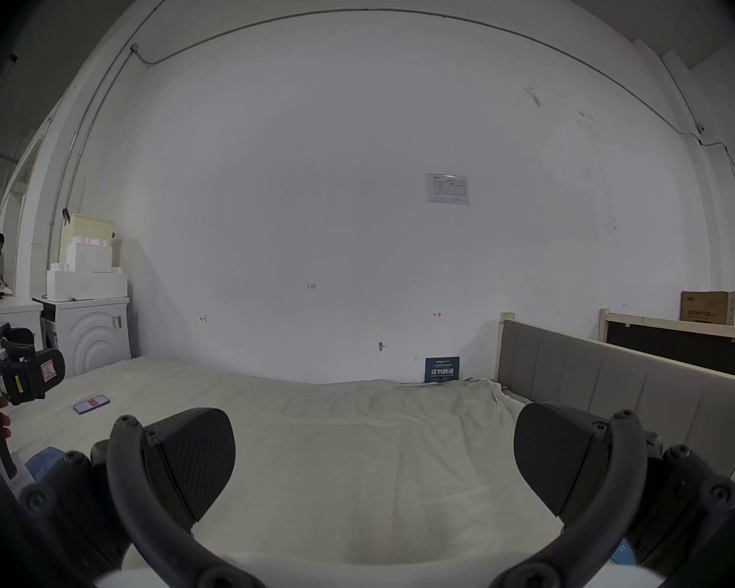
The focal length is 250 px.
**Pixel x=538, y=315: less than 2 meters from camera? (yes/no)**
Yes

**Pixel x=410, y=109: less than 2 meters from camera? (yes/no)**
Yes

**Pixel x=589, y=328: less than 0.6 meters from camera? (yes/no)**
No

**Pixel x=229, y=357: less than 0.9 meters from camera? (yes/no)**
No

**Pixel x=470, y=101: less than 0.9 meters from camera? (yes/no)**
No

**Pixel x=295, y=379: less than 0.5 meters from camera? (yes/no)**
No

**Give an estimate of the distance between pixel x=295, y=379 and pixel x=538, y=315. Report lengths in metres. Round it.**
About 1.36 meters

